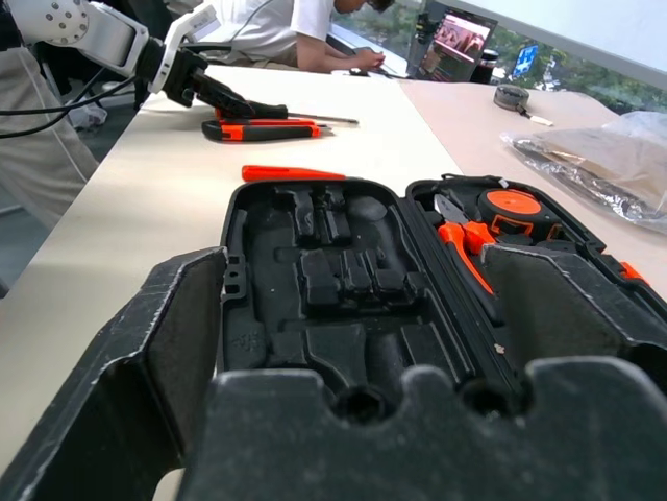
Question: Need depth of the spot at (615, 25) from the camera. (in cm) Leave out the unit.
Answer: 85.5

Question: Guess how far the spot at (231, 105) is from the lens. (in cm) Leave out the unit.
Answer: 48.6

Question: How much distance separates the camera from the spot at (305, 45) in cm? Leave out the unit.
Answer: 121.2

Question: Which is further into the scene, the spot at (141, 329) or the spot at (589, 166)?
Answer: spot at (589, 166)

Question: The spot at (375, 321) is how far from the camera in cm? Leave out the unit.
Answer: 26.2

